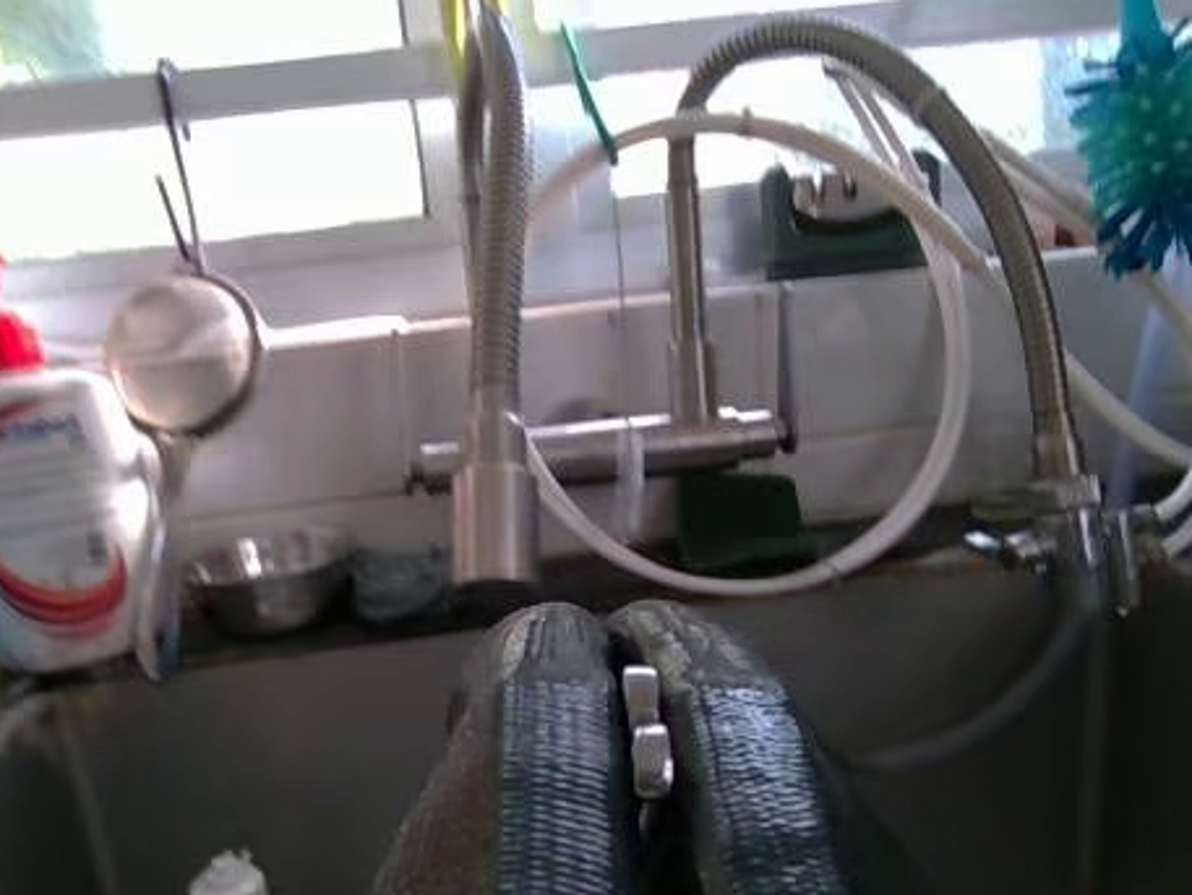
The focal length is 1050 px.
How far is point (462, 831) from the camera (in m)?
0.06
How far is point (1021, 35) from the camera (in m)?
0.53
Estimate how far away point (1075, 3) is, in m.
0.52
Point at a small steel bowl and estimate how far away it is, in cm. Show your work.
Position in the image: (259, 585)
Opposite edges: (193, 597), (348, 572)
Size in pixels = sqrt((348 - 193)**2 + (597 - 572)**2) = 157 px
True size ~ 7.3 cm
Distance = focal length * true size / size in pixels = 1050 * 7.3 / 157 = 48.8 cm
